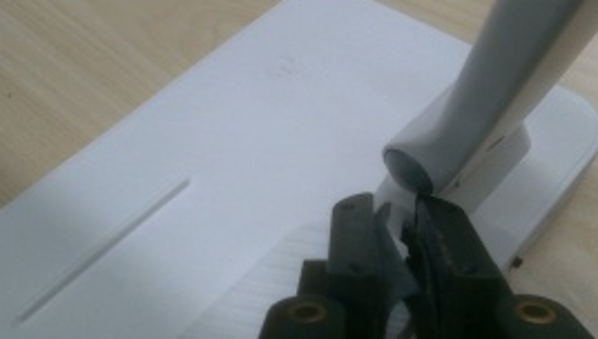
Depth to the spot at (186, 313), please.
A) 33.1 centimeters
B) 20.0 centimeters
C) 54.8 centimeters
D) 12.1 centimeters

D)

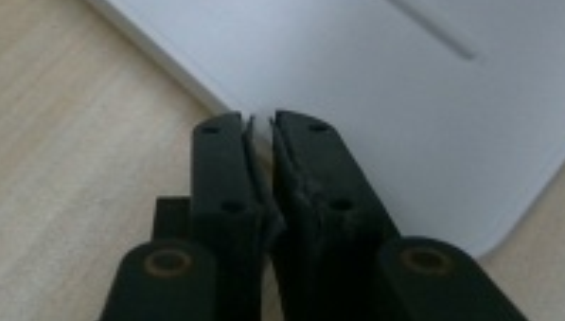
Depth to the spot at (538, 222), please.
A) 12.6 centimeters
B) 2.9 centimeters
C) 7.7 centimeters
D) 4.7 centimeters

A)

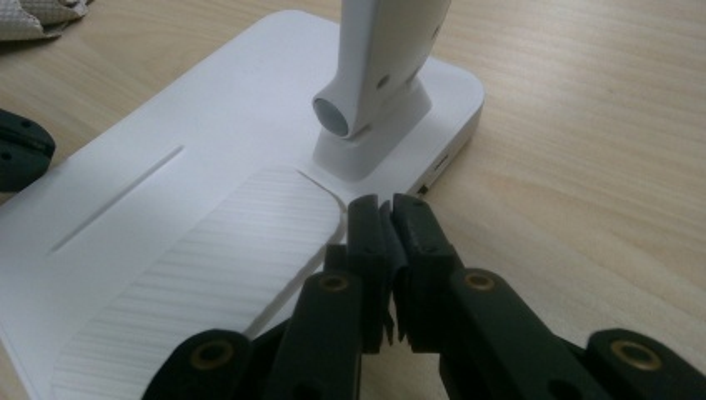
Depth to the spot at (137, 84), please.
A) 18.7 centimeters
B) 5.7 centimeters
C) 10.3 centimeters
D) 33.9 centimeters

A)

